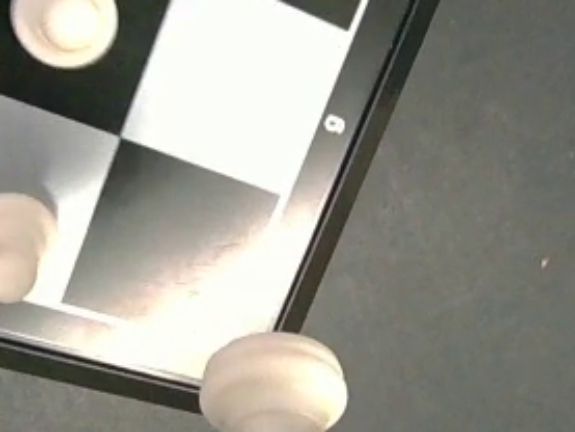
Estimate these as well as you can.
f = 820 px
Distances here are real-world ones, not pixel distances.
* **Distance (pixel (260,395), pixel (476,314)):** 4.1 inches.
* **depth to pixel (478,106):** 7.0 inches.
* **the white pawn at (272,412) distance to camera:** 3.8 inches.
